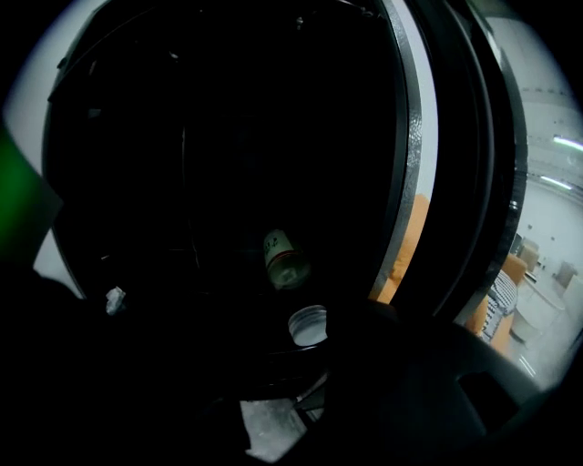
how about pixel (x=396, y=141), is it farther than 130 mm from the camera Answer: No.
